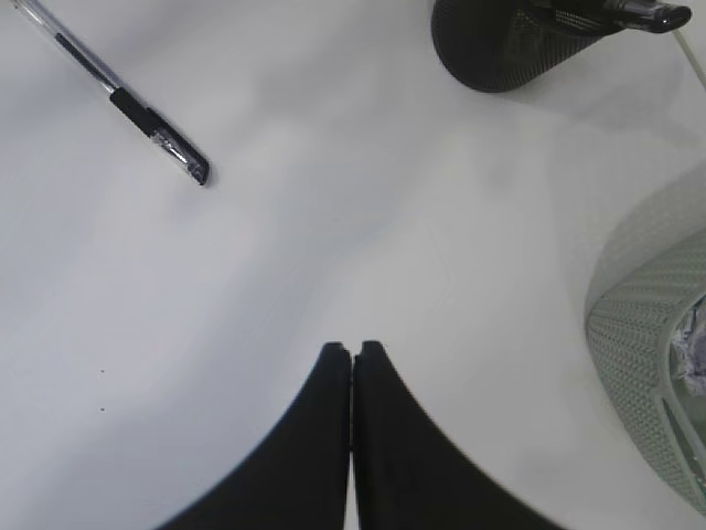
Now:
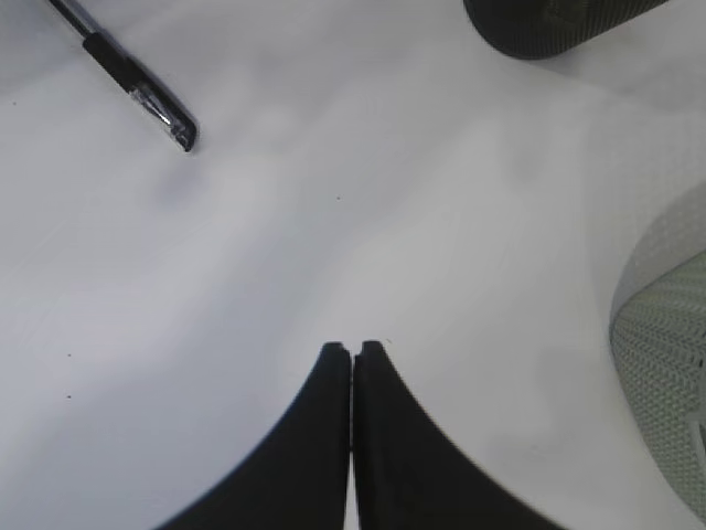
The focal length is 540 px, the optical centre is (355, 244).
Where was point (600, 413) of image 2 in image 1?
[582, 403]
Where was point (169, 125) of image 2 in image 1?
[185, 163]
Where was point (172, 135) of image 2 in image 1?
[188, 171]
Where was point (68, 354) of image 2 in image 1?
[100, 371]
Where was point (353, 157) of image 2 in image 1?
[346, 183]
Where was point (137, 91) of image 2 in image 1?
[157, 135]
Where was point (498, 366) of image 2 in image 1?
[486, 364]
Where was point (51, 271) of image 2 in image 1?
[84, 296]
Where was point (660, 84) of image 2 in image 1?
[611, 108]
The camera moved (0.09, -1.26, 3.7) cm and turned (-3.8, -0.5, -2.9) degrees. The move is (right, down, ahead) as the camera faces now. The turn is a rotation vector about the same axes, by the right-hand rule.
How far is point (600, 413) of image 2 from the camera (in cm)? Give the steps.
In image 1: (582, 403)
Lens distortion: small
Corrected for the turn = (582, 403) rotated by (3.8, 0.5, 2.9) degrees = (576, 376)
Parallax in y = 376 - 413 = -37 px
Pixels from centre = 376 - 244 = 132 px
Depth = (focal length · move down - pixels from centre · move ahead) / parallax = (540 · (-1.26) - 132 · 3.7) / (-37) = (-680.4 - 488.4) / (-37) = -1168.8 / (-37) = 31.6 cm
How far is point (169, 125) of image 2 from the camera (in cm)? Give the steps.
In image 1: (185, 163)
Lens distortion: small
Corrected for the turn = (185, 163) rotated by (3.8, 0.5, 2.9) degrees = (193, 118)
Parallax in x = 193 - 169 = 24 px
Pixels from centre = 193 - 355 = -162 px
Depth = (focal length · move right - pixels from centre · move ahead) / parallax = (540 · 0.09 - (-162) · 3.7) / 24 = (48.6 - (-599.4)) / 24 = 648 / 24 = 27.0 cm
